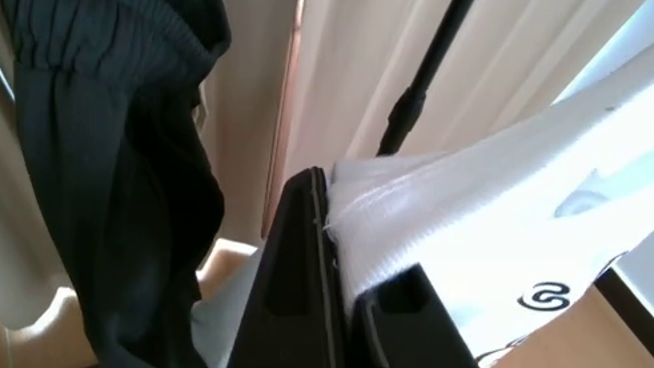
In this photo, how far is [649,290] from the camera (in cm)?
134.6

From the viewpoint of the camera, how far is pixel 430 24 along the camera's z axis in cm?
77.5

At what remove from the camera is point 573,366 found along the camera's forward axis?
4.186ft

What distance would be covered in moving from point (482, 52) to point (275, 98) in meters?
0.42

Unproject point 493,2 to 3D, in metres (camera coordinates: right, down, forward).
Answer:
(0.282, -0.310, 0.775)

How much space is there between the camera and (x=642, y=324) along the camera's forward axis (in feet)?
4.50

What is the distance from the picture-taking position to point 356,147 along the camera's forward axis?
98.5 cm

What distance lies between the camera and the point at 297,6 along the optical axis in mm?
647

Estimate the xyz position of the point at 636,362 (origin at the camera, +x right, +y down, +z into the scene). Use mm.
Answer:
(914, 530, 1330)

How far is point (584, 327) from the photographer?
4.499 ft

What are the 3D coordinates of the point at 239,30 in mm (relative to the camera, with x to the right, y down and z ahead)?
(-134, -231, 652)

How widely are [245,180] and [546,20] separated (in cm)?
67.1

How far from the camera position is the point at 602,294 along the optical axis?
148.2 cm

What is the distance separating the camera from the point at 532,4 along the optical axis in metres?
0.82

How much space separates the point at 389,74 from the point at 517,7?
0.25 metres
